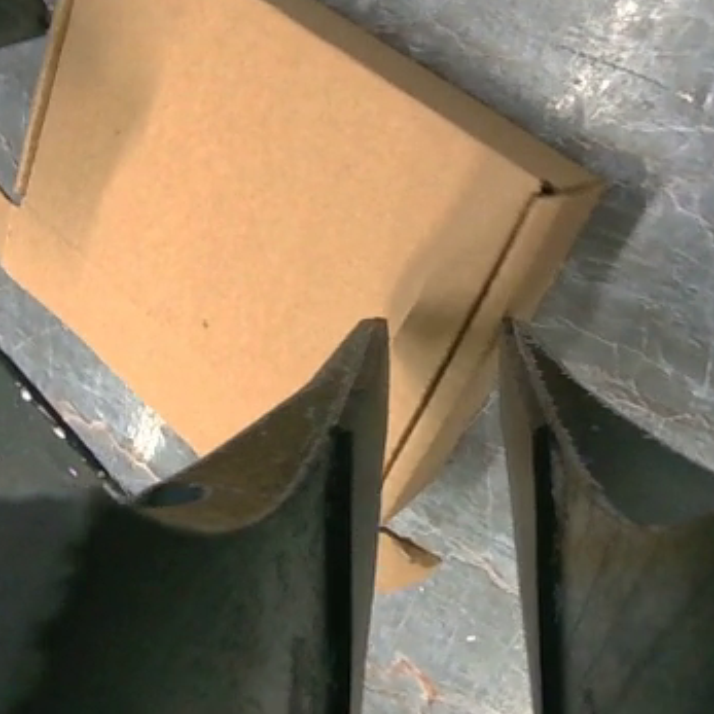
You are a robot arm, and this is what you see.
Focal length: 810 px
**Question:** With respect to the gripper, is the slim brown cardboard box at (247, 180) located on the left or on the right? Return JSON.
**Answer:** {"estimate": "left"}

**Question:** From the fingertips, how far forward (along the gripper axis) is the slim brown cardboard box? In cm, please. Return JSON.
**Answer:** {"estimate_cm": 3.8}

